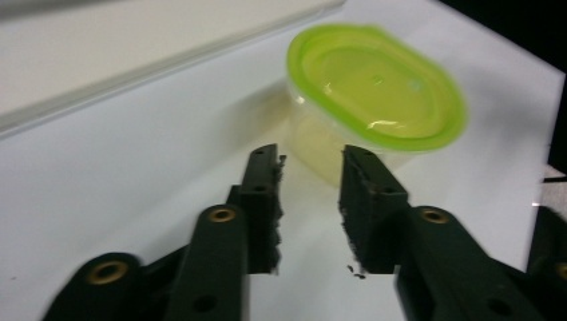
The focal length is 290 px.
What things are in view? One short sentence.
A black two-fingered gripper and a clear container with a green lid are in view on a white surface.

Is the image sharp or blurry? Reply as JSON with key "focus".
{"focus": "blurry"}

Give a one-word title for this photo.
Container

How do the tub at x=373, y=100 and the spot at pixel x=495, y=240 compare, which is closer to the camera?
tub at x=373, y=100

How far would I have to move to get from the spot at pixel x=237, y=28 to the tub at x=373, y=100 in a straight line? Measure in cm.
15.1

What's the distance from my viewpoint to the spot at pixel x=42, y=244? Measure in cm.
12.9

